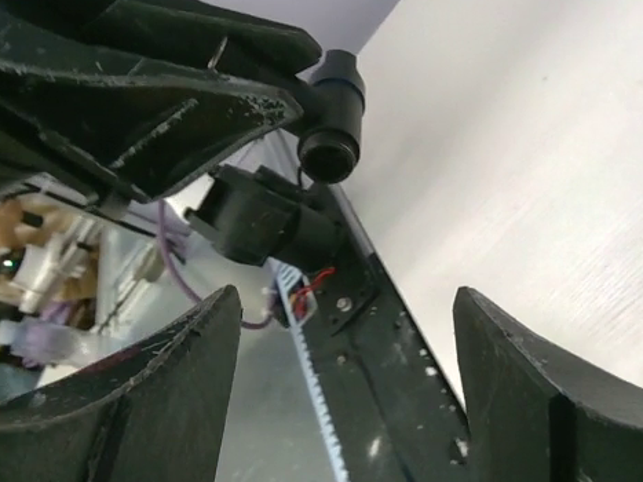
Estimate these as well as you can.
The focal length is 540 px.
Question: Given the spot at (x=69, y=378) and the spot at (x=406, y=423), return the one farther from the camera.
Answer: The spot at (x=406, y=423).

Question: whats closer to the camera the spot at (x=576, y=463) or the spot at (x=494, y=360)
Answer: The spot at (x=576, y=463).

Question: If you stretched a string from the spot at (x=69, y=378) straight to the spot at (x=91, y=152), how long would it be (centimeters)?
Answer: ~13.6 centimetres.

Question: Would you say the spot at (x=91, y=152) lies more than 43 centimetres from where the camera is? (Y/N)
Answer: N.

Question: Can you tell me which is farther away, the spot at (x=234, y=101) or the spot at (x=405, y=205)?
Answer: The spot at (x=405, y=205).

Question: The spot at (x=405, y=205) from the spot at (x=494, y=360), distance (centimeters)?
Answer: ~42.2 centimetres.

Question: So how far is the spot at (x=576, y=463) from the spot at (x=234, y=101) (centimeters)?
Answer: ~15.3 centimetres.

